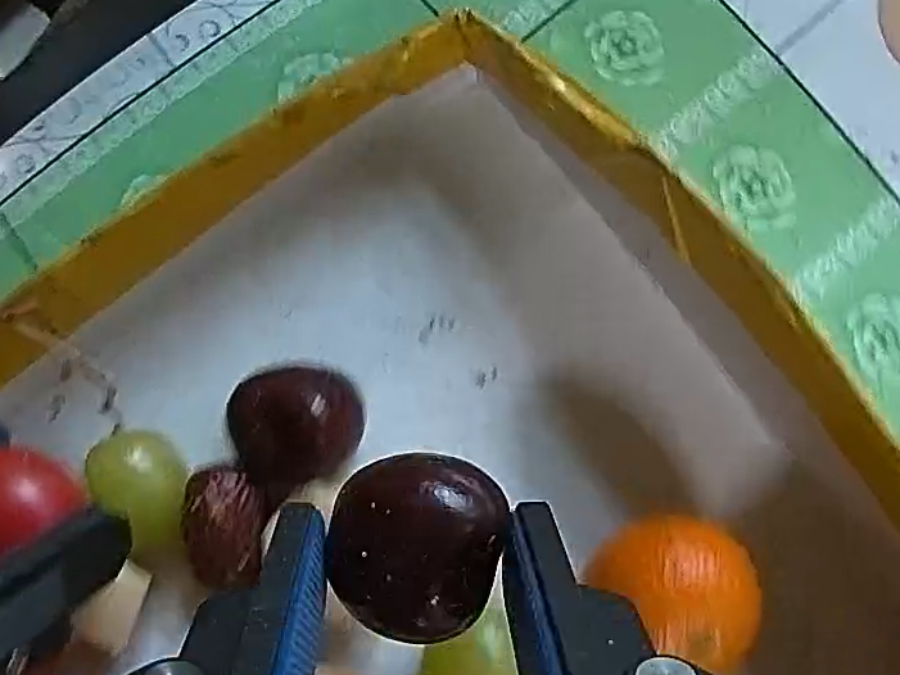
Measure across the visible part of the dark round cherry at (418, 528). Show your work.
True span: about 2.9 cm
Endpoints: (387, 637), (439, 455)
Span in pixels = sqrt((439 - 387)^2 + (637 - 455)^2) = 189 px
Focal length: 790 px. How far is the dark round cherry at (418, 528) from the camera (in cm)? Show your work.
Distance from the camera = focal length * true span / span in pixels = 790 * 2.9 / 189 = 12.1 cm
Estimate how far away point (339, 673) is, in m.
0.162
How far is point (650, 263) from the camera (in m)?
0.174
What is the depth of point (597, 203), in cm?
18.2
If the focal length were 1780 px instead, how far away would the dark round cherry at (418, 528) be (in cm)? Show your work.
Distance from the camera = focal length * true span / span in pixels = 1780 * 2.9 / 189 = 27.3 cm
